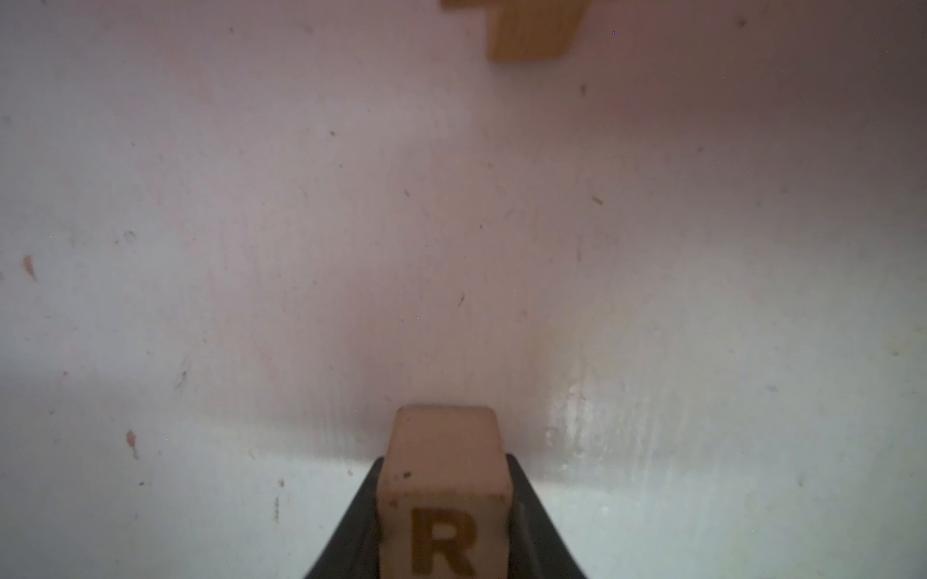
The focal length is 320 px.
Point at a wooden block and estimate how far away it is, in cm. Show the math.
Position in the image: (445, 481)
Edge pixels: (376, 492), (512, 492)
Size in pixels = 512 - 376 = 136 px
Actual size: about 3.0 cm
Distance from the camera = focal length * actual size / size in pixels = 320 * 3.0 / 136 = 7.1 cm
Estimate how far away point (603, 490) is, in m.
0.103
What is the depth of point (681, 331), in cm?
8.9
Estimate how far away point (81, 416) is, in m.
0.114
